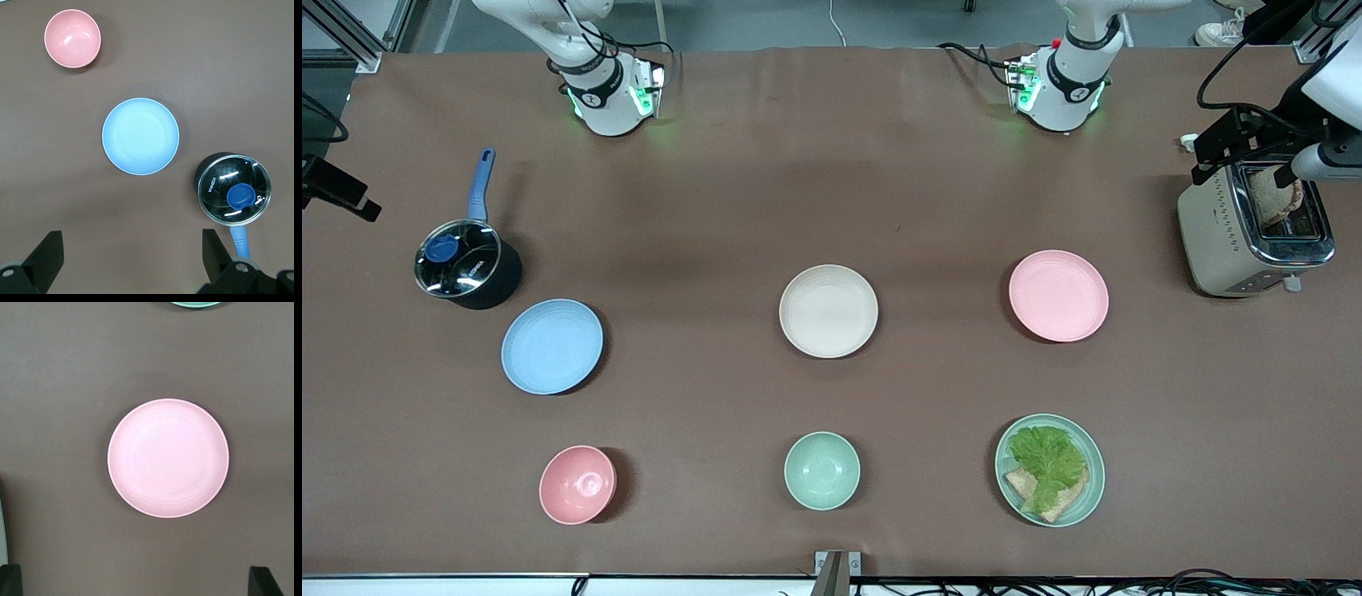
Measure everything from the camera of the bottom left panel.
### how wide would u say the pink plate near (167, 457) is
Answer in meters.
0.201 m

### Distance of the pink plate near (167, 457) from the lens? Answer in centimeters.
65.0 cm

